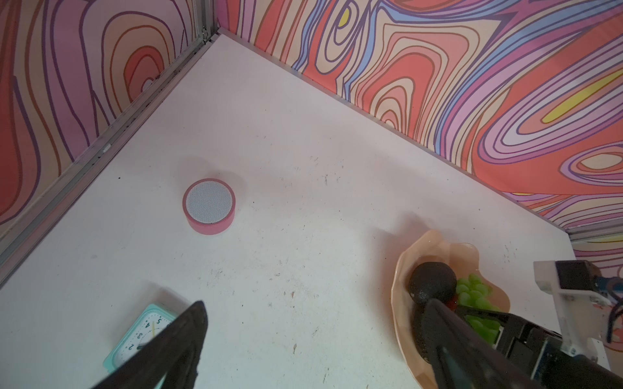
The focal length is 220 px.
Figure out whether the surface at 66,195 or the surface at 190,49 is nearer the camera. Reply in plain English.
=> The surface at 66,195 is closer to the camera.
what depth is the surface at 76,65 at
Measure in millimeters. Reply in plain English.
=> Its depth is about 278 millimeters.
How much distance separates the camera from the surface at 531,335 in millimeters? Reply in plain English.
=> Approximately 241 millimeters.
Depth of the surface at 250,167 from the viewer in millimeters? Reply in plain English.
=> 380 millimeters.
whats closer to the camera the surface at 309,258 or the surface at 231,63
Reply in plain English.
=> The surface at 309,258.
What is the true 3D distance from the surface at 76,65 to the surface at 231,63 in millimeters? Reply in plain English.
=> approx 237 millimeters
